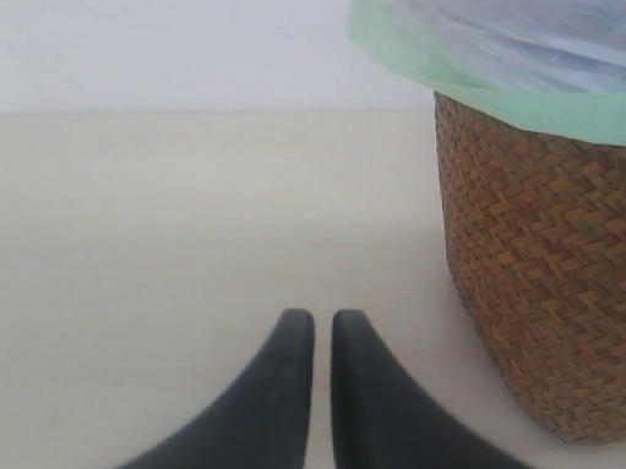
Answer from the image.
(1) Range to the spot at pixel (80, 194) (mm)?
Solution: around 559 mm
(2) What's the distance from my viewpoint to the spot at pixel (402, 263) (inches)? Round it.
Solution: around 17 in
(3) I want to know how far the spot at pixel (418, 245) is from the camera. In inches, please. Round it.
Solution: around 18 in
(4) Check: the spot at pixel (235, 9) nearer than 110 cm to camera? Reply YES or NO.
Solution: YES
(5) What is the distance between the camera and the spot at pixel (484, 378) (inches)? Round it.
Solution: around 14 in
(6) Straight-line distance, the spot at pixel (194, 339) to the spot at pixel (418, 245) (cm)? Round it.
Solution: around 18 cm
